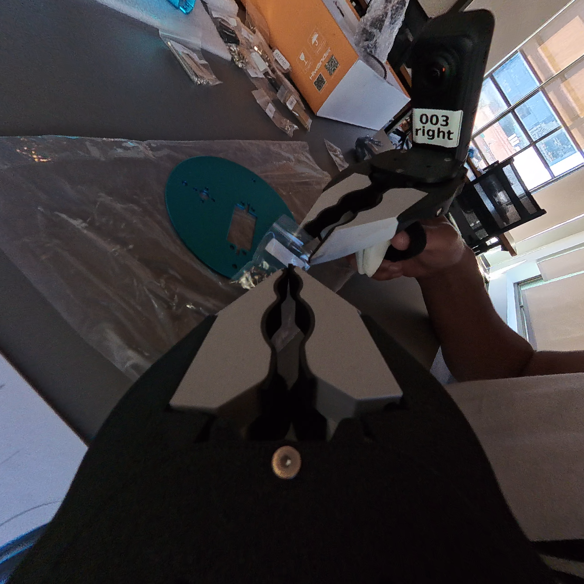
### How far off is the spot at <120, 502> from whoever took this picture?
4.4 centimetres

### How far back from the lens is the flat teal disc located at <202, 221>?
17.6 centimetres

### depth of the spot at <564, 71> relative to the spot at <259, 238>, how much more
374.9 centimetres

